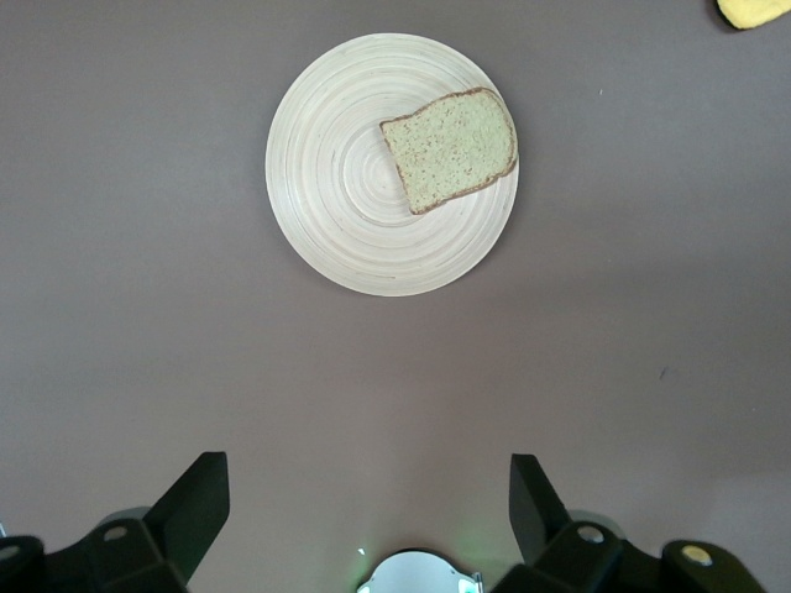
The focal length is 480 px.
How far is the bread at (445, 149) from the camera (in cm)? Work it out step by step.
Actual size: about 14.0 cm
Opposite edges: (398, 169), (512, 122)
Size in pixels = sqrt((512 - 398)^2 + (169 - 122)^2) = 123 px
Distance from the camera = focal length * actual size / size in pixels = 480 * 14.0 / 123 = 54.6 cm
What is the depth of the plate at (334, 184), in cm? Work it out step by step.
Actual size: about 30.7 cm
Opposite edges: (352, 39), (426, 290)
Size in pixels = sqrt((426 - 352)^2 + (290 - 39)^2) = 262 px
Distance from the camera = focal length * actual size / size in pixels = 480 * 30.7 / 262 = 56.2 cm
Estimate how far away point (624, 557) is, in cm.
10.1
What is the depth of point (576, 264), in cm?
62.0
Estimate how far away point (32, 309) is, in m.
0.67
